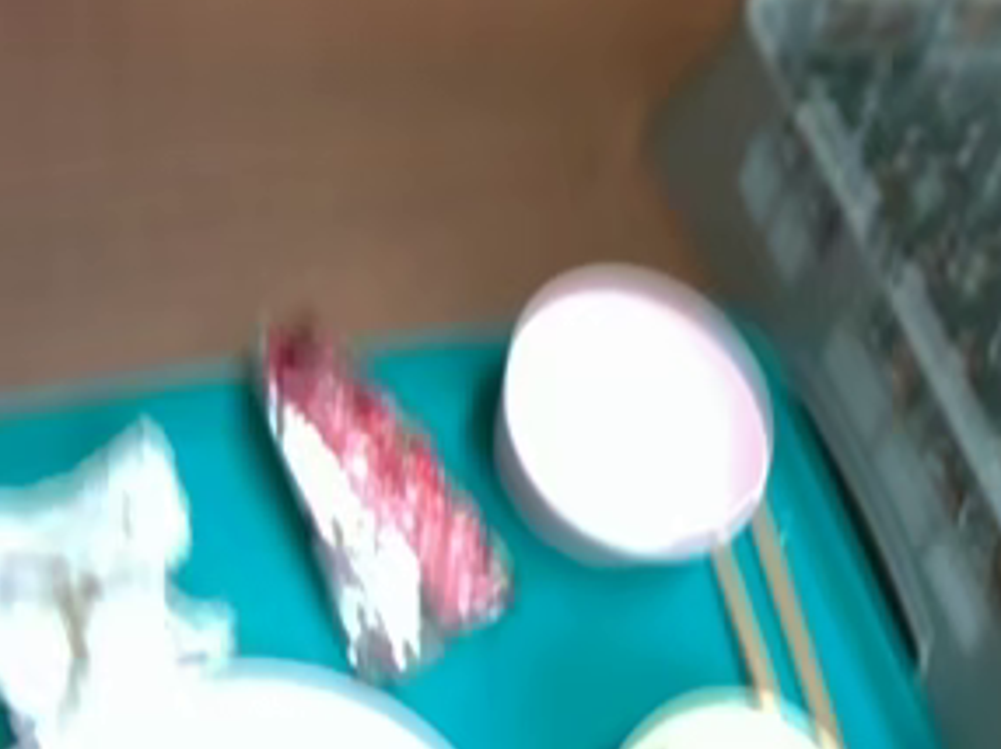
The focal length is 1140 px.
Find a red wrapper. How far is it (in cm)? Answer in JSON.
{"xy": [407, 544], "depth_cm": 41.0}
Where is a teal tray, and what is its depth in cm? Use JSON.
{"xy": [610, 642], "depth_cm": 47.3}
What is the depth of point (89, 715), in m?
0.343
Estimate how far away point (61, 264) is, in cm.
42.5
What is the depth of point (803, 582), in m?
0.533
